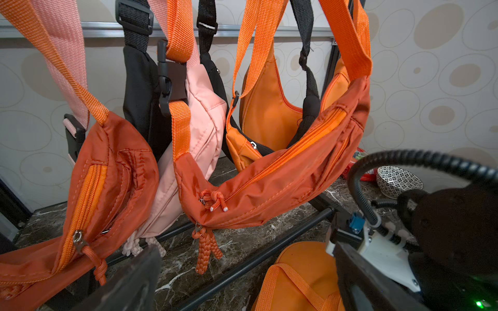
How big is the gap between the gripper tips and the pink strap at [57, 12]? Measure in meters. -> From the end effector fingertips to the pink strap at [57, 12] it is 0.244m.
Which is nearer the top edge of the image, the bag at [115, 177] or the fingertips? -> The bag at [115, 177] is nearer the top of the image than the fingertips.
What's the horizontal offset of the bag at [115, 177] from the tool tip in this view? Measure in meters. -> The left/right displacement of the bag at [115, 177] relative to the tool tip is 0.143m left.
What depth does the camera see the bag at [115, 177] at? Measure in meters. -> The distance between the lens and the bag at [115, 177] is 0.188m.
